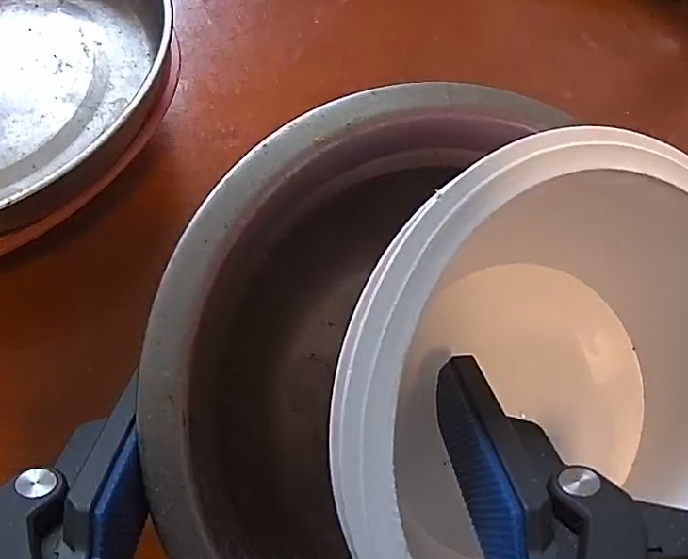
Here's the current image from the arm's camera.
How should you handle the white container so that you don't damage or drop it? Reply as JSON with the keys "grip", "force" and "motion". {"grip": "pinch the rim or wall with one finger inside and one outside", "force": "firm enough not to slip, but gentle enough not to bend the wall", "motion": "lift slowly and keep it level in case there is anything inside"}
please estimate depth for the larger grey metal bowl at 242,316 Somewhere near 114 millimeters.
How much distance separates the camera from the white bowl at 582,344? 135 millimeters, roughly.
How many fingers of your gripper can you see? Two fingers
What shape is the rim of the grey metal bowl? Round
